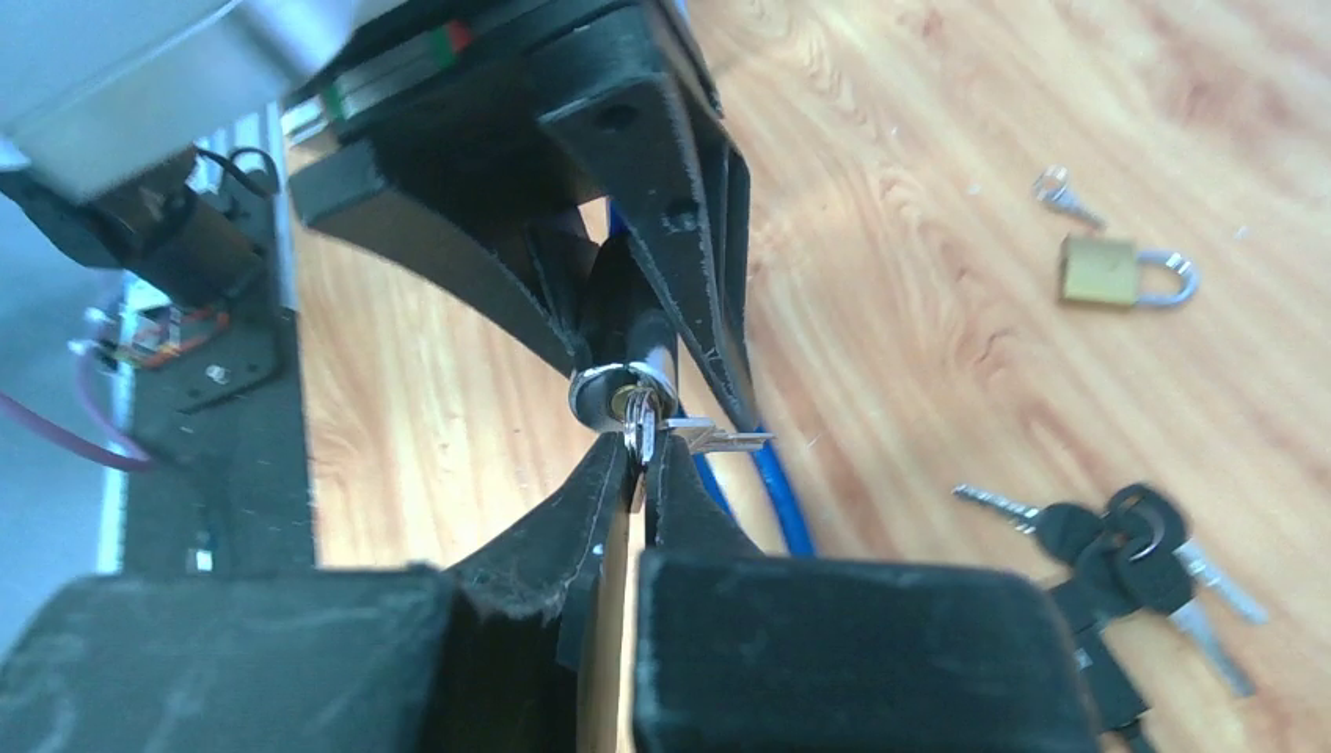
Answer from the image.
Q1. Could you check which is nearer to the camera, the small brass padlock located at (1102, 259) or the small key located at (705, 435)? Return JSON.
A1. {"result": "small key"}

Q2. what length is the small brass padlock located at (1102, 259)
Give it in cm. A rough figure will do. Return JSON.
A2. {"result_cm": 6}

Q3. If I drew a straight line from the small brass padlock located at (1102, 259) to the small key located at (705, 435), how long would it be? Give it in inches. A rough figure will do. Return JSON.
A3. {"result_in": 11}

